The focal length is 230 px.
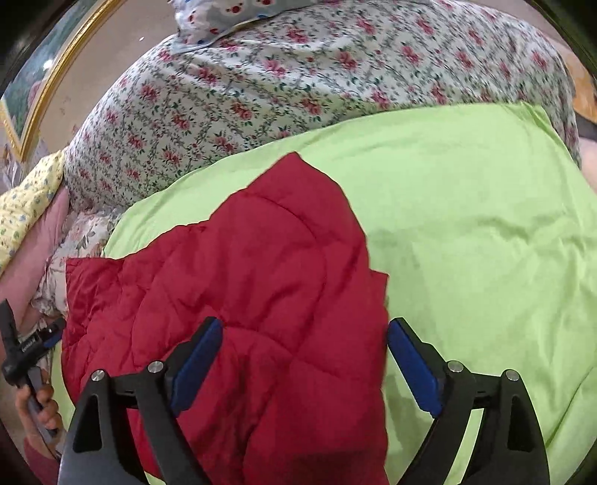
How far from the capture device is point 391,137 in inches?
13.76

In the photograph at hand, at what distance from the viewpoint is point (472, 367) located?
0.133 meters

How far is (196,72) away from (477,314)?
59.9 cm

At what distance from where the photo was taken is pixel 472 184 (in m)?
0.237

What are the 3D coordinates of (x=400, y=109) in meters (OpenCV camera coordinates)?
(0.209, -0.311, 0.385)

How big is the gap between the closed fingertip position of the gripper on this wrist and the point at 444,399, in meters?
0.089

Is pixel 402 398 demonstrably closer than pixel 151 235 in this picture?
Yes

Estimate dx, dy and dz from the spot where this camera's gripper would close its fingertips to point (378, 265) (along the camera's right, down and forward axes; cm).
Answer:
(8.0, -2.6, 10.7)

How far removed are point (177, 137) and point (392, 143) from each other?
46.8 centimetres

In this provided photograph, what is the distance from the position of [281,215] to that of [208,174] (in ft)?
1.290

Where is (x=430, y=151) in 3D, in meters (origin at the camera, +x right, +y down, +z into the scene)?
(0.205, -0.167, 0.300)

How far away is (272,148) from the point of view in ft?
1.471

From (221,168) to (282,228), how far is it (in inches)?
15.06

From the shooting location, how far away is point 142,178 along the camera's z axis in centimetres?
50.0

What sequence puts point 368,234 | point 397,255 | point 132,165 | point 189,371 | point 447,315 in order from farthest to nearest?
1. point 132,165
2. point 368,234
3. point 397,255
4. point 447,315
5. point 189,371

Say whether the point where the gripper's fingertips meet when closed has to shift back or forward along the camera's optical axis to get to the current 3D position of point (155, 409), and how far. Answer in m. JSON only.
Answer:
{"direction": "back", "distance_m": 0.082}

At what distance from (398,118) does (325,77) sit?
0.559 ft

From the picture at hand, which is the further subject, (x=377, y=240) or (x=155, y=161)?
(x=155, y=161)

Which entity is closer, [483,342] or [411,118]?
[483,342]

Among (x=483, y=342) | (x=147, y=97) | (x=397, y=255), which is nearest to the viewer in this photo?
(x=483, y=342)

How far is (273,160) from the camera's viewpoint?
1.426ft

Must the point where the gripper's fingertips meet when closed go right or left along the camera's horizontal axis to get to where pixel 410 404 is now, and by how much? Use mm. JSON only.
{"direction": "right", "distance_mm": 85}

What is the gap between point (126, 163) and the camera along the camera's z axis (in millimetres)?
454

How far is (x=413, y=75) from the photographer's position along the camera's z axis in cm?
33.8

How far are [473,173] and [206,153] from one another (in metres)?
0.541

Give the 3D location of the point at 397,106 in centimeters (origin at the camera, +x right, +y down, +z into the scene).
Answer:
(20.1, -31.5, 38.2)

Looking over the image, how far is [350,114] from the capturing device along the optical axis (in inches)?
16.38
